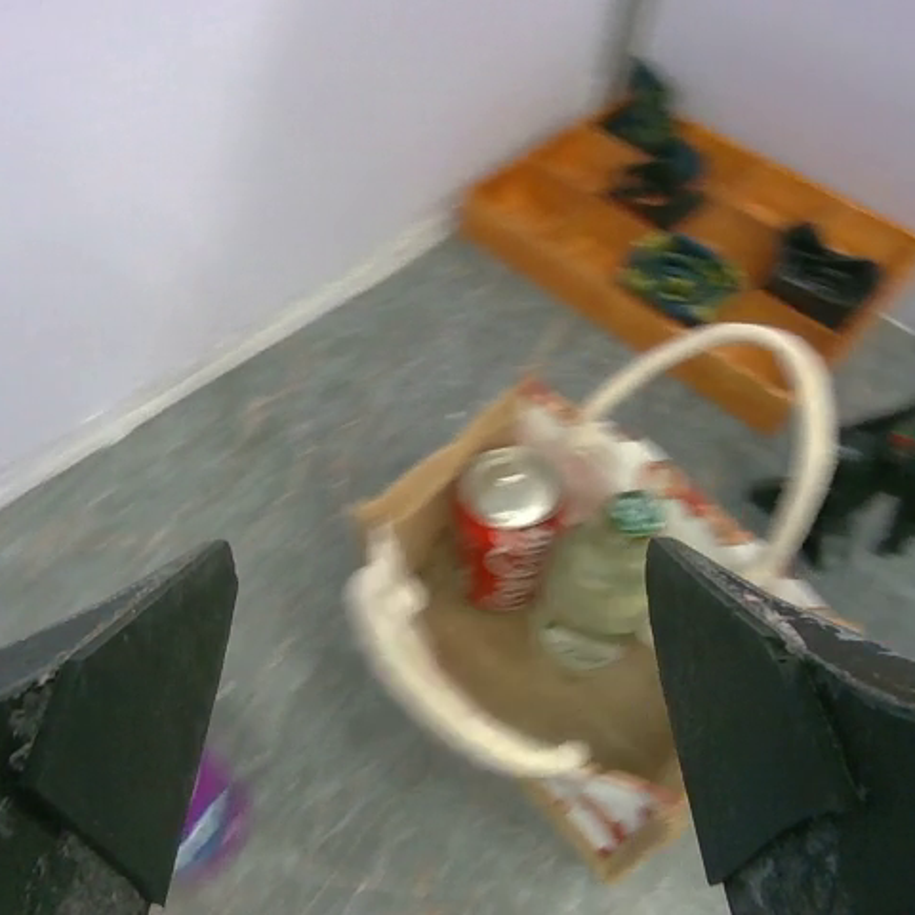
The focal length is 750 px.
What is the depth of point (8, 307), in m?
0.464
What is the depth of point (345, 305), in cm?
66.3
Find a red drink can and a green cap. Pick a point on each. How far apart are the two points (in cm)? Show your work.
Red drink can: pixel (509, 494), depth: about 42.6 cm
Green cap: pixel (637, 515), depth: about 35.5 cm
Difference in the image plane: about 5.6 cm
Depth difference = 42.6 - 35.5 = 7.1 cm
Straight-line distance = sqrt(difference in the image plane^2 + depth difference^2) = sqrt(5.6^2 + 7.1^2) = 9.0 cm
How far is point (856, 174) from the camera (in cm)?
68.0
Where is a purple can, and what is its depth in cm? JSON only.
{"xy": [214, 833], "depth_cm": 37.6}
